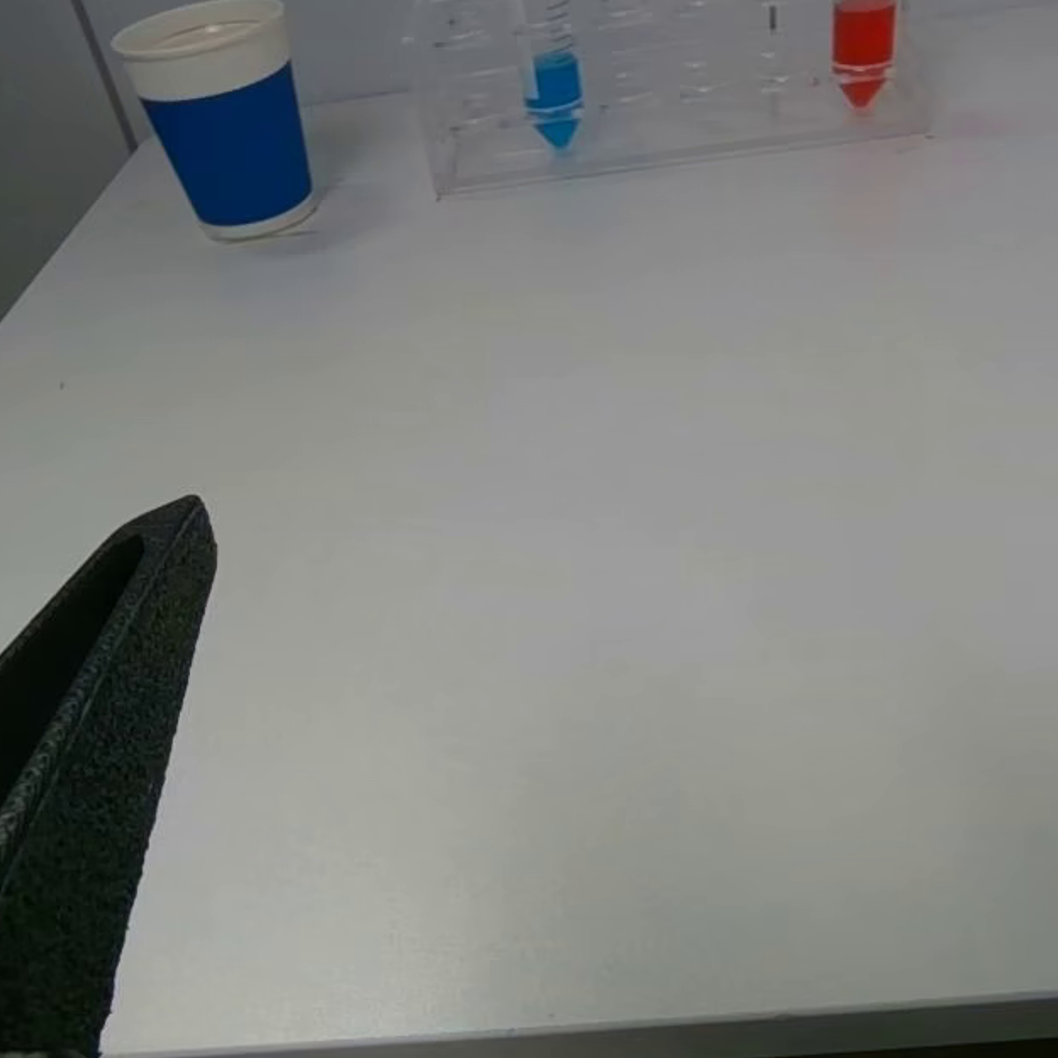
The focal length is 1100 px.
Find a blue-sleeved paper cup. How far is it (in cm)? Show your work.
Pixel: (206, 55)
Endpoints: (158, 132), (297, 108)
Span in pixels = √((297 - 158)² + (132 - 108)²) = 141 px
Actual span ≈ 6.4 cm
Distance = focal length × actual span / span in pixels = 1100 × 6.4 / 141 = 49.9 cm
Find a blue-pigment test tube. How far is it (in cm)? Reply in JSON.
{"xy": [560, 94], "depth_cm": 53.4}
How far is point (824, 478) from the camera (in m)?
0.33
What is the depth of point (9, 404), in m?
0.44
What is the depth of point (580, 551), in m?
0.32
